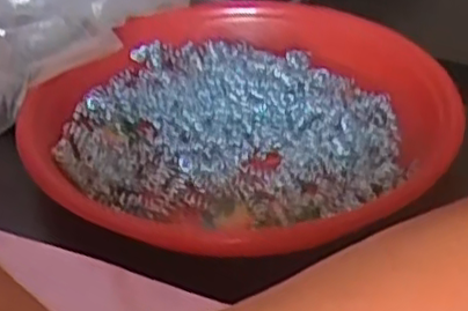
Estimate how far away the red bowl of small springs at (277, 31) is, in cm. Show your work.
Edge pixels: (15, 124), (466, 124)
True span ≈ 25.4 cm
Span in pixels = 466 - 15 = 451 px
Focal length ≈ 760 px
Depth = focal length · true span / span in pixels = 760 · 25.4 / 451 = 42.8 cm
